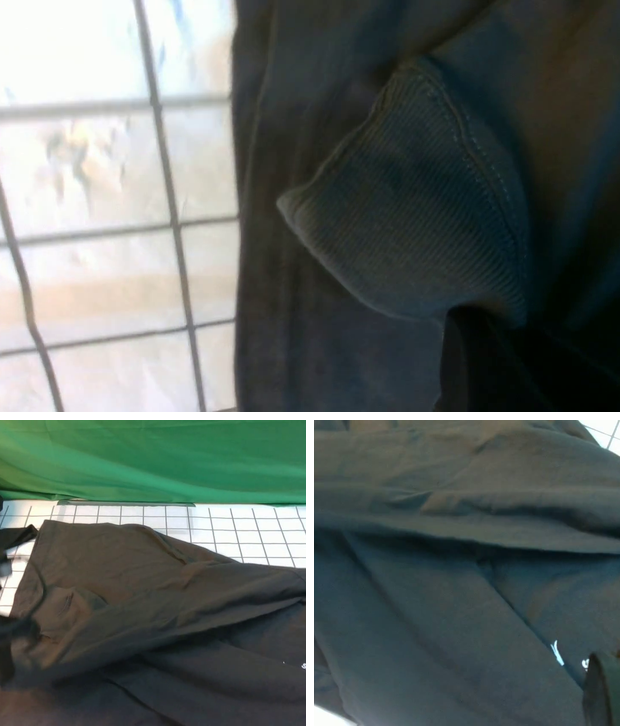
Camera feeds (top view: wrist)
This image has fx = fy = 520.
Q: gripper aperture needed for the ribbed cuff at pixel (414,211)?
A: 6.2 cm
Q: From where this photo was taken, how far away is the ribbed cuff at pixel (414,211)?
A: 13.7 cm
